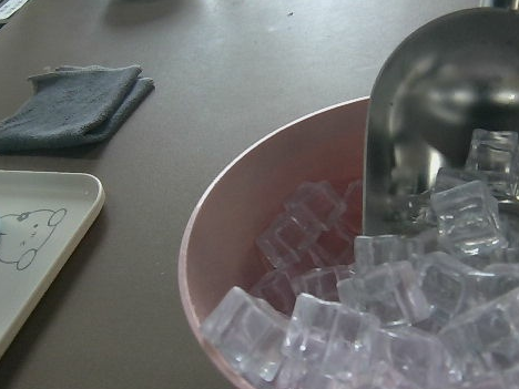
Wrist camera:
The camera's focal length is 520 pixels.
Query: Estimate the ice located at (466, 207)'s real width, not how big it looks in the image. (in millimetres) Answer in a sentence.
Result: The ice located at (466, 207) is roughly 24 millimetres across.
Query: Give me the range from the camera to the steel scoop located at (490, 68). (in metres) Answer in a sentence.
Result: The camera is separated from the steel scoop located at (490, 68) by 0.225 metres.
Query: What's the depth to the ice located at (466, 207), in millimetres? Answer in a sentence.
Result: The camera sees the ice located at (466, 207) at a depth of 210 millimetres.
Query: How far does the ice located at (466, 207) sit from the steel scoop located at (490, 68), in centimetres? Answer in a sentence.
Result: The actual distance between the steel scoop located at (490, 68) and the ice located at (466, 207) is close to 6.5 centimetres.
